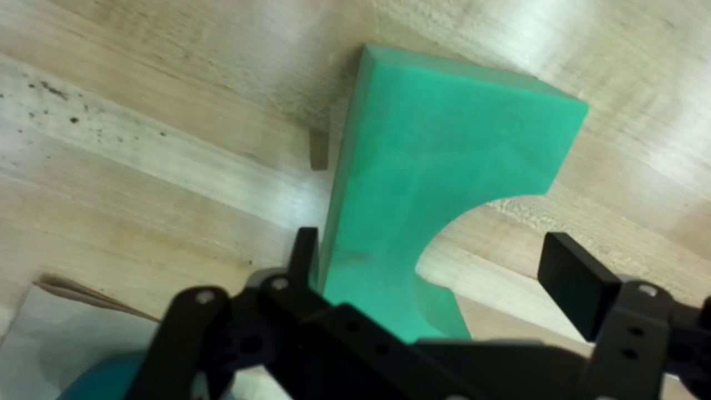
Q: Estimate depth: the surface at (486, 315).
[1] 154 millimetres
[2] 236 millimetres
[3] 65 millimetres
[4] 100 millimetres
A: 2
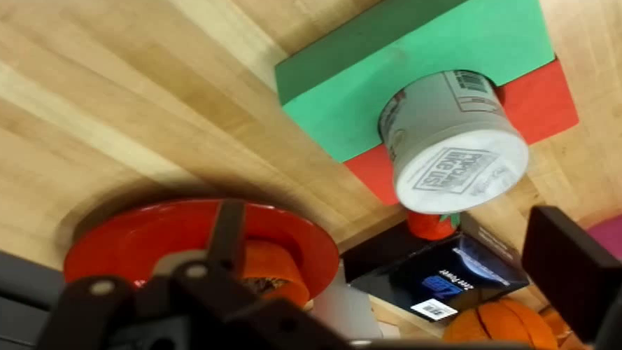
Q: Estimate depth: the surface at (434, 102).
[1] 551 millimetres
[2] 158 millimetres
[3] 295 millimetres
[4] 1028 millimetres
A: 3
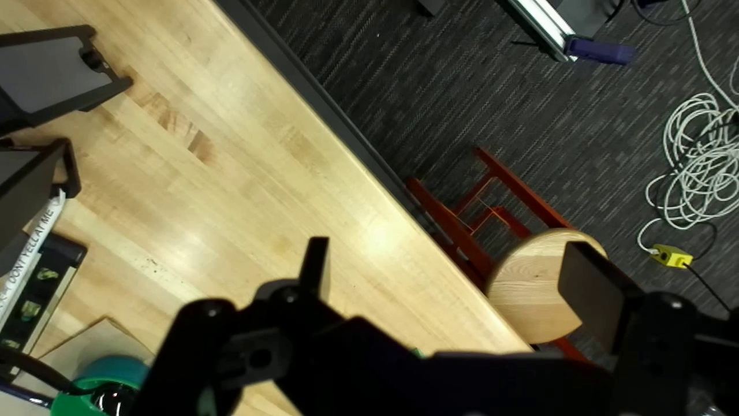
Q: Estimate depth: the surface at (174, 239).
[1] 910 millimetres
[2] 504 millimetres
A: 2
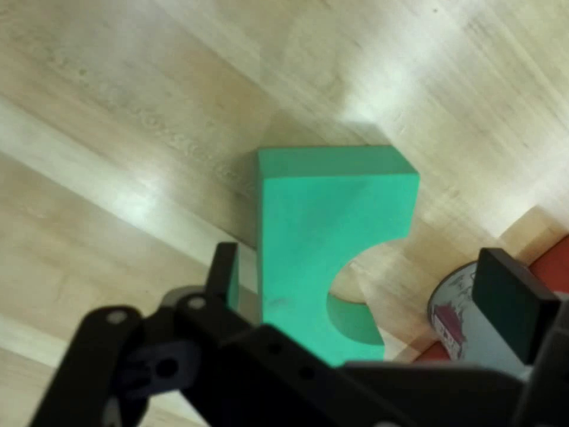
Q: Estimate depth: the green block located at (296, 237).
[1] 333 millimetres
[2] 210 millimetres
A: 2
